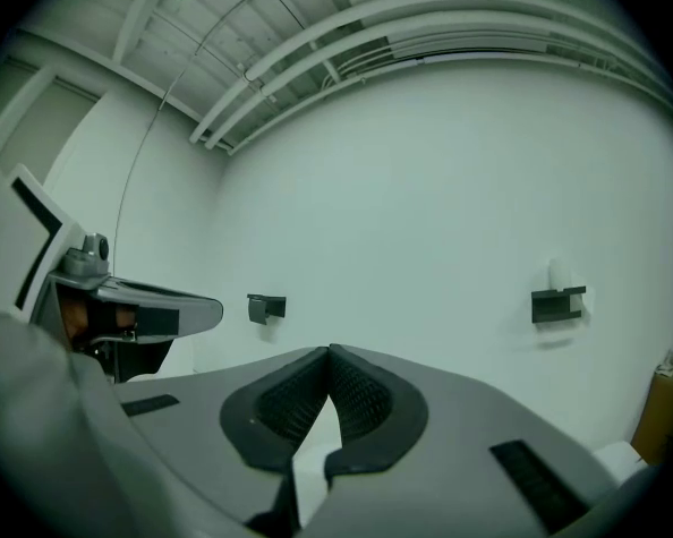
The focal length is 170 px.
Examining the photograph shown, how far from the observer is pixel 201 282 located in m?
1.245

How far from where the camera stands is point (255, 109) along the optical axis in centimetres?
123.1

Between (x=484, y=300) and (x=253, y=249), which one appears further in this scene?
(x=253, y=249)

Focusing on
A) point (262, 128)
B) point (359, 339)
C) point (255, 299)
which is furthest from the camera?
point (262, 128)

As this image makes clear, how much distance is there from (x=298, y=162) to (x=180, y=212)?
1139mm

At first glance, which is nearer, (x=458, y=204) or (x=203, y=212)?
(x=458, y=204)

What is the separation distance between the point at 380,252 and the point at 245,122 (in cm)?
204.1

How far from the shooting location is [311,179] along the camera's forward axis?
0.849 m

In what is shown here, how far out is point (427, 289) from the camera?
20.91 inches

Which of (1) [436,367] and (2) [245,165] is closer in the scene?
(1) [436,367]

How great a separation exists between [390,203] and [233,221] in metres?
1.092

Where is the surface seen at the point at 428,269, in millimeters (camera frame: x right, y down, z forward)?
(310, 2, 539)

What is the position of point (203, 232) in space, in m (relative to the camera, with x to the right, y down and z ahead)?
(-1.206, -0.320, 1.300)

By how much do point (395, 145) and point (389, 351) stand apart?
0.862 meters

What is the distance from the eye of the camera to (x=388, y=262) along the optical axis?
0.608 m

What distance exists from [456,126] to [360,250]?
729mm

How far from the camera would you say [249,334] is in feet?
2.848

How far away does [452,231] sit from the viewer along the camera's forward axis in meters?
0.518

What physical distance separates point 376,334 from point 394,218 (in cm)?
43.5

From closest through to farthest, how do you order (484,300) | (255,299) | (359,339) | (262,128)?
(484,300) < (359,339) < (255,299) < (262,128)

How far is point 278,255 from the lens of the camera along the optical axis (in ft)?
2.818

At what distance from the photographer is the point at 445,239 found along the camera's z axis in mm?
526

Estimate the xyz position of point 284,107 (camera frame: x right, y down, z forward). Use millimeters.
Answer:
(-505, -1602, 1262)
